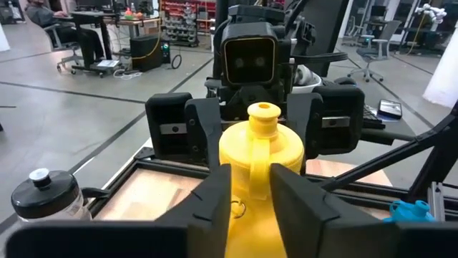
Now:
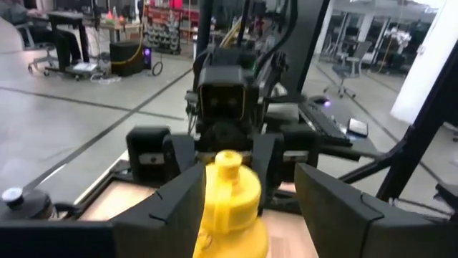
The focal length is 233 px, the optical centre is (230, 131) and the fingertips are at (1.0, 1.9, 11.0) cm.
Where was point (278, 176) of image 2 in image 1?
[316, 146]
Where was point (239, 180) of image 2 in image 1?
[277, 136]
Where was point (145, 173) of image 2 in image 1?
[167, 147]
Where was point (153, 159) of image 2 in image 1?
[175, 129]
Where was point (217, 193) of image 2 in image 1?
[252, 150]
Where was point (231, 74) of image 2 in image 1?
[258, 29]
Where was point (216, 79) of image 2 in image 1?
[242, 34]
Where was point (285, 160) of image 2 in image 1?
[324, 126]
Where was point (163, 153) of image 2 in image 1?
[186, 122]
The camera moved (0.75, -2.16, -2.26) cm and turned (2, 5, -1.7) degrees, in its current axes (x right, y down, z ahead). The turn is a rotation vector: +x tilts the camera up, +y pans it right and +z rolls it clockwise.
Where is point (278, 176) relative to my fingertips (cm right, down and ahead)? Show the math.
Match in image 1: (316, 146)
Lens distortion: small
Corrected for the turn = (316, 146) rotated by (-2, -5, 1.7) degrees = (293, 156)
Disparity in y = 156 - 176 = -20 px
Pixels from centre = 156 - 131 = 25 px
Depth = (focal length × move down - pixels from centre × move ahead) / disparity = (233 × (-2.16) - 25 × (-2.26)) / (-20) = (-503.28 - (-56.5)) / (-20) = -446.78 / (-20) = 22.3 cm
Right of the camera = (x - centre x) × depth / focal length = (278 - 230) × 22.3 / 233 = 4.6 cm
Down from the camera = (y - centre y) × depth / focal length = (176 - 131) × 22.3 / 233 = 4.3 cm
From the fingertips = (right, down, depth) - fingertips = (4.6, 4.3, 22.3) - (1.0, 1.9, 11.0) = (3.6, 2.4, 11.3) cm
Is that point where the fingertips would close? no
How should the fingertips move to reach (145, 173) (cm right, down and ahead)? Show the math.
Match in image 1: (167, 147)
Lens distortion: small
Corrected for the turn = (167, 147) rotated by (-2, -5, 1.7) degrees = (144, 154)
Disparity in y = 154 - 173 = -19 px
Pixels from centre = 154 - 131 = 23 px
Depth = (focal length × move down - pixels from centre × move ahead) / disparity = (233 × (-2.16) - 23 × (-2.26)) / (-19) = (-503.28 - (-51.98)) / (-19) = -451.3 / (-19) = 23.8 cm
Right of the camera = (x - centre x) × depth / focal length = (145 - 230) × 23.8 / 233 = -8.7 cm
Down from the camera = (y - centre y) × depth / focal length = (173 - 131) × 23.8 / 233 = 4.3 cm
From the fingertips = (right, down, depth) - fingertips = (-8.7, 4.3, 23.8) - (1.0, 1.9, 11.0) = (-9.7, 2.4, 12.8) cm
Is that point where the fingertips would close? no
